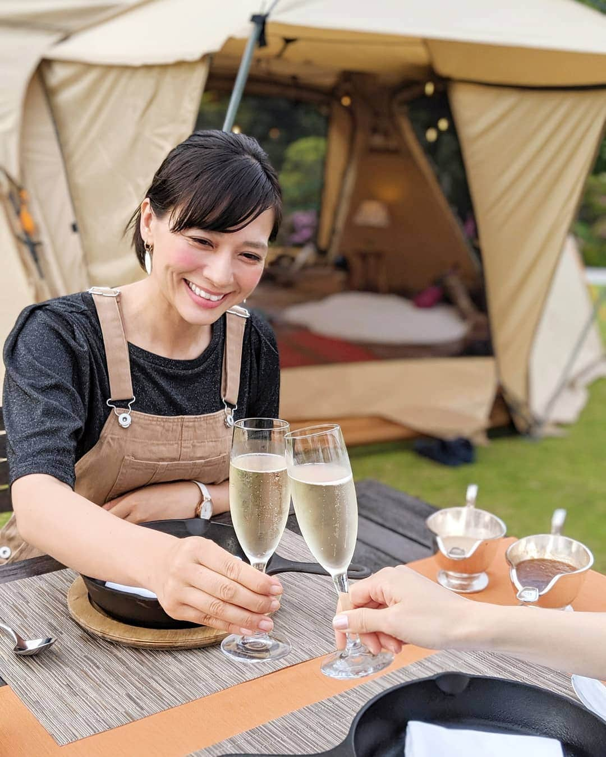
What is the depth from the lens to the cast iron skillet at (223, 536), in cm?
112.8
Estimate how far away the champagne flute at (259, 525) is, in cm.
107.1
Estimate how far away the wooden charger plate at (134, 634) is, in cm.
111.0
